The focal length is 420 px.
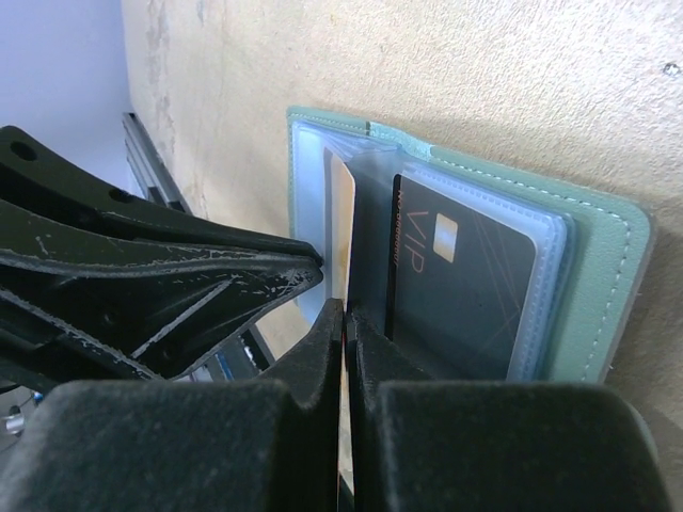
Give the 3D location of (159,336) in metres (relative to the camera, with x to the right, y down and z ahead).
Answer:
(-0.076, 0.030, 0.167)

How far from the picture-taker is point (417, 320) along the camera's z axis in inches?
5.32

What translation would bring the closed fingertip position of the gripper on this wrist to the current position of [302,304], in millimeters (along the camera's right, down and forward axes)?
(-22, 6, 65)

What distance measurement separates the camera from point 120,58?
0.579 m

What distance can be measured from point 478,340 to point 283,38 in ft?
0.548

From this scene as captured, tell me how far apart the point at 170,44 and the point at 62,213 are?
0.289 meters

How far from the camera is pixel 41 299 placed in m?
0.137

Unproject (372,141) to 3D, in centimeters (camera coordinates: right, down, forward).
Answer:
(0.8, -4.1, 14.4)

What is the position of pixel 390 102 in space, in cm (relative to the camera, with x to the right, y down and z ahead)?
(1.4, -5.5, 14.4)

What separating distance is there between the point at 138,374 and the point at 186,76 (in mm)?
269

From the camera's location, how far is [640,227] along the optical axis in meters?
0.079

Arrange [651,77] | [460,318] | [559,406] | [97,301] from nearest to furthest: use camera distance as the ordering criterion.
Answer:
[559,406] → [651,77] → [460,318] → [97,301]

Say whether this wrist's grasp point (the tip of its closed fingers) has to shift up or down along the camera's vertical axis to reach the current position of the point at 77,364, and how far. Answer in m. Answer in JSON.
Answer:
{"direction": "down", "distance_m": 0.024}

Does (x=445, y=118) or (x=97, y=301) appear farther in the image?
(x=97, y=301)

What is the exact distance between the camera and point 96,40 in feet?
1.816

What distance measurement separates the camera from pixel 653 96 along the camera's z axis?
0.265 feet

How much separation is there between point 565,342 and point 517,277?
18 millimetres

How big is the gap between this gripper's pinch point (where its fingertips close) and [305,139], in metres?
0.072

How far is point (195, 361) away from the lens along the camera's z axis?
176mm

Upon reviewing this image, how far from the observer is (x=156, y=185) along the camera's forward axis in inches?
20.20

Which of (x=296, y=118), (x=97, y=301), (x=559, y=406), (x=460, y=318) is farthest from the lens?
(x=296, y=118)

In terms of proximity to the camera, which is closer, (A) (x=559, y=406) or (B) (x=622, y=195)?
(A) (x=559, y=406)

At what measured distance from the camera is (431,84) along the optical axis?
127mm

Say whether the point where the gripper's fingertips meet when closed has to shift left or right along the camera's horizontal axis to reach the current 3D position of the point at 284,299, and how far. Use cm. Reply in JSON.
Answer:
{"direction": "left", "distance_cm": 2.6}

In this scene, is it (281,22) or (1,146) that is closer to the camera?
(1,146)

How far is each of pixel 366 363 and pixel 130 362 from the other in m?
0.116

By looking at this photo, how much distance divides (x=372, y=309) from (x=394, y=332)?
1.3cm
